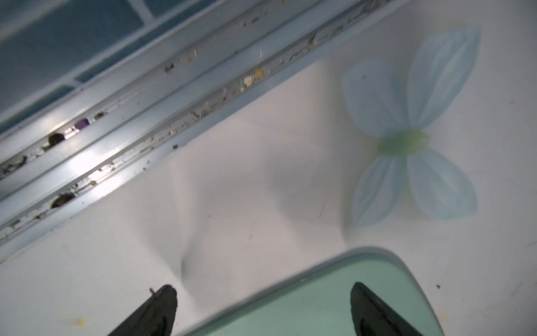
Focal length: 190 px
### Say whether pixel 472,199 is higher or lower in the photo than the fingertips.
higher

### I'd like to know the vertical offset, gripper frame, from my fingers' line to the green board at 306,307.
down 3.9 cm

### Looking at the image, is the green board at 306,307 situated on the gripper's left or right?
right

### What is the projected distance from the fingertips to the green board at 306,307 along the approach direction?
0.9 cm

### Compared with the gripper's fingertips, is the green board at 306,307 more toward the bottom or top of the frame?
bottom

